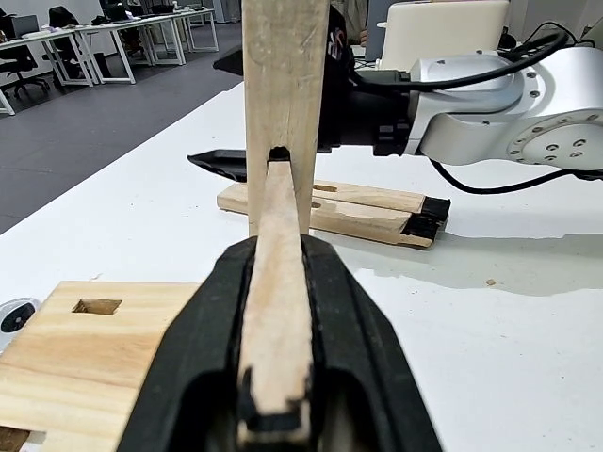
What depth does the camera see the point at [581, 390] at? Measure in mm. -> 172
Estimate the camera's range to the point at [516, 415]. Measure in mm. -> 165
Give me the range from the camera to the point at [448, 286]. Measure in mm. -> 240
